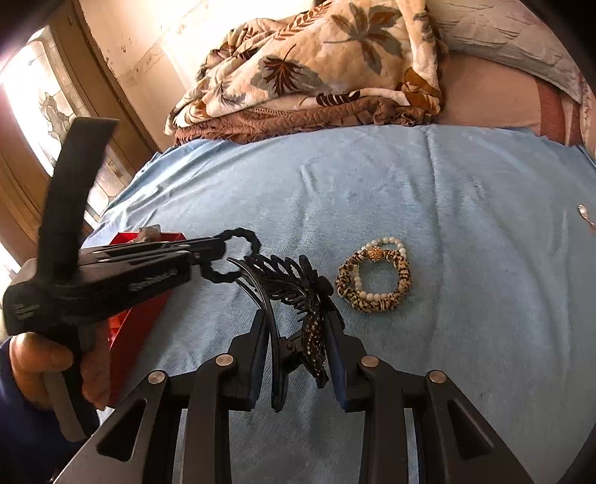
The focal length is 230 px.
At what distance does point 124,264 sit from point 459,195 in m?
0.294

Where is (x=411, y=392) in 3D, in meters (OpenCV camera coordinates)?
(0.040, 0.047, 0.061)

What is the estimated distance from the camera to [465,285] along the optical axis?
142mm

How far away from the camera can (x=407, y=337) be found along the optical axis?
0.457ft

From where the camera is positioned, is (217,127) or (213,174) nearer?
(213,174)

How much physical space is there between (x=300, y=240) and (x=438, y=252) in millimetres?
134

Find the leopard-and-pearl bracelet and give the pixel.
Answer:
[374, 277]

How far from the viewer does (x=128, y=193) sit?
0.621 m

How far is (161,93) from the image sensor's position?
813 mm

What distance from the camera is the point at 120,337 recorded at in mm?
180

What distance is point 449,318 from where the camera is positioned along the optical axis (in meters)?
0.134

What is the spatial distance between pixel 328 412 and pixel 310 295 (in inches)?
3.22

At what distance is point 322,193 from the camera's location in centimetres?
26.9

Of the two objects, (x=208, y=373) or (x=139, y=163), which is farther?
(x=139, y=163)

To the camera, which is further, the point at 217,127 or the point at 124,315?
the point at 217,127

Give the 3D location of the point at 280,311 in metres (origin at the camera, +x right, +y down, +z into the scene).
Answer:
(-0.012, 0.045, 0.187)

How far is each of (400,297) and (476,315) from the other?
0.065 meters

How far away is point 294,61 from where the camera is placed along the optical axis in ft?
1.015
